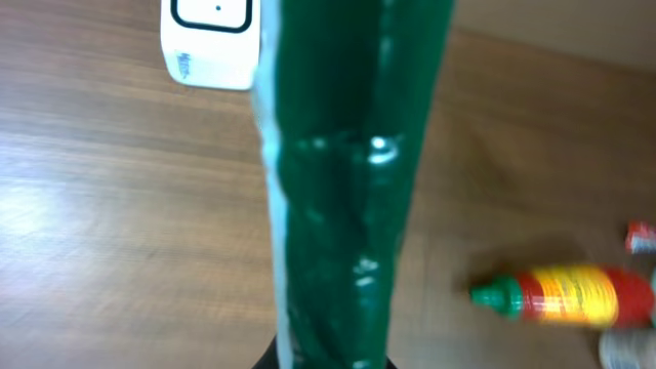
Compute the norm of the vector from the yellow label at (577, 286) to the small red-silver packet at (641, 235).
1: 0.045 m
2: 0.022 m
3: 0.185 m
4: 0.091 m
3
Depth check: which is nearer the camera, the yellow label at (577, 286) or the small red-silver packet at (641, 235)?
1: the yellow label
2: the small red-silver packet
1
Give your best guess for how wide the yellow label at (577, 286) is.
1: 0.135 m
2: 0.072 m
2
